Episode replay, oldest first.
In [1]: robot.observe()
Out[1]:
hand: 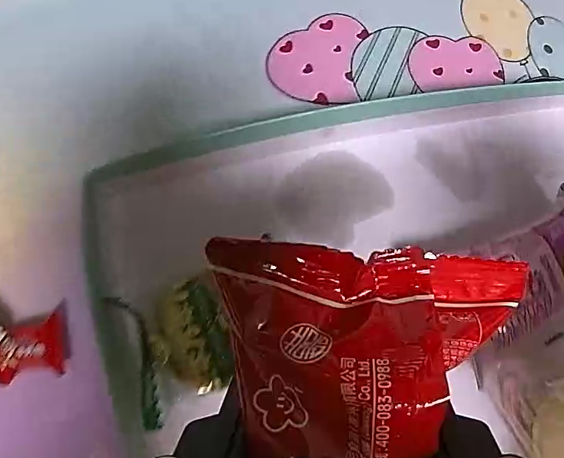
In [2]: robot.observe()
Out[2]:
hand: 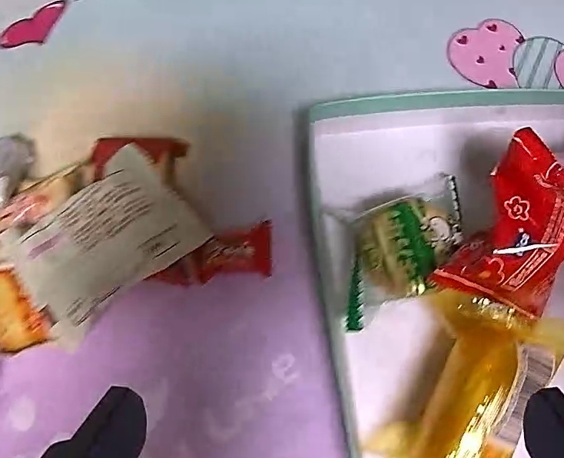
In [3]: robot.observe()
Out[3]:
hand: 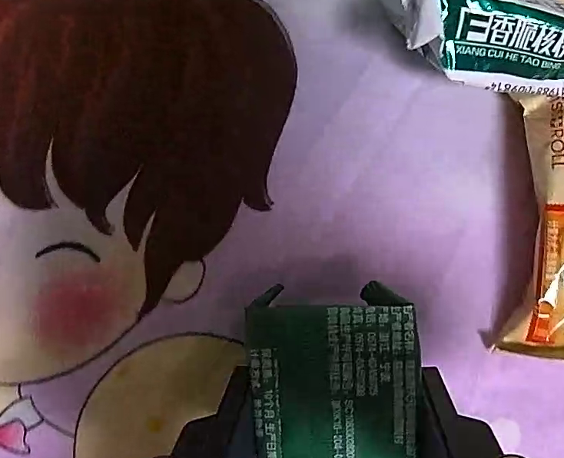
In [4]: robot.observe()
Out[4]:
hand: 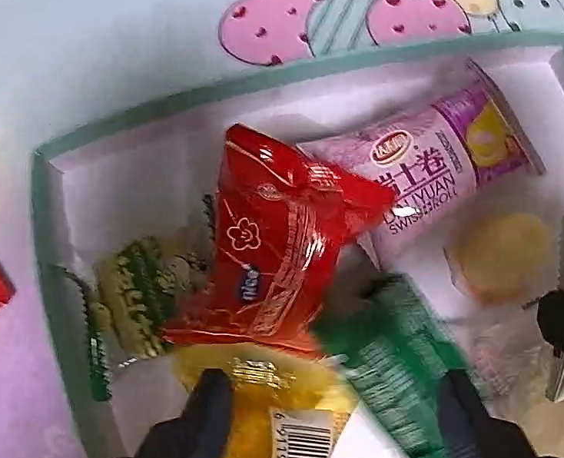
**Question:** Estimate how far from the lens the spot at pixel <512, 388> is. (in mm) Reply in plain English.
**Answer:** Seen from the camera, the spot at pixel <512, 388> lies at a depth of 182 mm.

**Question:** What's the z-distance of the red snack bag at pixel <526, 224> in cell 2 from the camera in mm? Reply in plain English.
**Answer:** The distance from the camera to the red snack bag at pixel <526, 224> in cell 2 is 186 mm.

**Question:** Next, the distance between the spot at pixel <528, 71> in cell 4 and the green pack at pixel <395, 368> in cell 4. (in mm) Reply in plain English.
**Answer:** The green pack at pixel <395, 368> in cell 4 lies at a distance from the spot at pixel <528, 71> in cell 4 of about 189 mm.

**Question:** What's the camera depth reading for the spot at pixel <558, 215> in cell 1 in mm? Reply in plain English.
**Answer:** In camera coordinates, the spot at pixel <558, 215> in cell 1 has a depth of 197 mm.

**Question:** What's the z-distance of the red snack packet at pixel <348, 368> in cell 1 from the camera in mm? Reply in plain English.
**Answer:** The camera's distance to the red snack packet at pixel <348, 368> in cell 1 comes out to 85 mm.

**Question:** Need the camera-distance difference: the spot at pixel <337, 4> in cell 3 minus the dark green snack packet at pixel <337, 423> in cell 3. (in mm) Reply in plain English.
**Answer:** The depth gap between the dark green snack packet at pixel <337, 423> in cell 3 and the farther spot at pixel <337, 4> in cell 3 is 47 mm.

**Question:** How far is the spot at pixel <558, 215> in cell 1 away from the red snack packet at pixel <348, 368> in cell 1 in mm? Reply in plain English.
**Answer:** A straight line from the spot at pixel <558, 215> in cell 1 to the red snack packet at pixel <348, 368> in cell 1 would be 166 mm long.

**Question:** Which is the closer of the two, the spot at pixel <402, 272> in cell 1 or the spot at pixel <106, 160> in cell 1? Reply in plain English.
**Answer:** Of the spot at pixel <402, 272> in cell 1 and the spot at pixel <106, 160> in cell 1, nearest the camera position is the spot at pixel <402, 272> in cell 1.

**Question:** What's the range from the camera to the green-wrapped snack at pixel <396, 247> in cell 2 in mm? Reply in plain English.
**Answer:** The distance between the lens and the green-wrapped snack at pixel <396, 247> in cell 2 is 216 mm.

